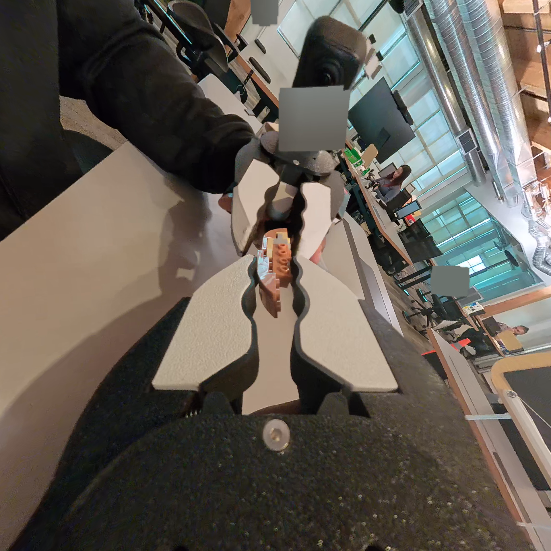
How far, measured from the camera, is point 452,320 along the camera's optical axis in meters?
3.746

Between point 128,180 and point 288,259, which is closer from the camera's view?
point 288,259

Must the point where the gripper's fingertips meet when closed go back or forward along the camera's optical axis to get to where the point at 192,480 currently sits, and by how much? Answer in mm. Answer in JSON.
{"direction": "back", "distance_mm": 101}

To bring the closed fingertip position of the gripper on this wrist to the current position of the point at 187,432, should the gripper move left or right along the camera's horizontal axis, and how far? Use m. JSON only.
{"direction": "left", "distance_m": 0.019}

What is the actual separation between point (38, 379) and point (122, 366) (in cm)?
12.7

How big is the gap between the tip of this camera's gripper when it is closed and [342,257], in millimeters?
522

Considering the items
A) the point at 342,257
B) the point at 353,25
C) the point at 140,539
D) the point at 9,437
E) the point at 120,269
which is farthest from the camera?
the point at 353,25

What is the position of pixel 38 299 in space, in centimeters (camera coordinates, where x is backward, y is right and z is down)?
(-15.7, -16.1, 1.6)

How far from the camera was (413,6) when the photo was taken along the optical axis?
421.6 cm

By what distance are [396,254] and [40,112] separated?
3093 millimetres

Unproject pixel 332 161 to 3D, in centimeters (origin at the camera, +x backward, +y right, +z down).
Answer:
(-22.1, 5.4, -10.9)

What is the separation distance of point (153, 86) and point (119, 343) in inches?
11.78

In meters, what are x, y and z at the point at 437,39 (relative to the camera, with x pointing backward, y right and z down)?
(-4.403, 3.091, -4.496)

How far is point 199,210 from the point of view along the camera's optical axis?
0.318 m

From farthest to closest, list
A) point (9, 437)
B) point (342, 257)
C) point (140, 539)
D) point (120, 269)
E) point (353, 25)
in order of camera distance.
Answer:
point (353, 25) > point (342, 257) > point (120, 269) > point (9, 437) > point (140, 539)

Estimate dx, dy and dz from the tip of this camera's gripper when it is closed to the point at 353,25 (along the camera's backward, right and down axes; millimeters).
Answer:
(-4638, 1624, -5152)

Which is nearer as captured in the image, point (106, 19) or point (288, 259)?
point (288, 259)

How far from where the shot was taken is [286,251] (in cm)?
13.8

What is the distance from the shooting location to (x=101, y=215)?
216mm

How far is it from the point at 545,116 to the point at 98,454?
257.23 inches

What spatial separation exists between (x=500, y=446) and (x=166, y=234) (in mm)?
2131

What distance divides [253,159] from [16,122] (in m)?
0.174

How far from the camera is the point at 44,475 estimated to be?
124 mm

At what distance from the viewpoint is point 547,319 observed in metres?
4.958

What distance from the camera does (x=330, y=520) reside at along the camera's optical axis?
3.9 centimetres

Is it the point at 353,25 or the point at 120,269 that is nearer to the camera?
the point at 120,269

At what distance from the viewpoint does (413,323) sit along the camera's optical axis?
4.172 meters
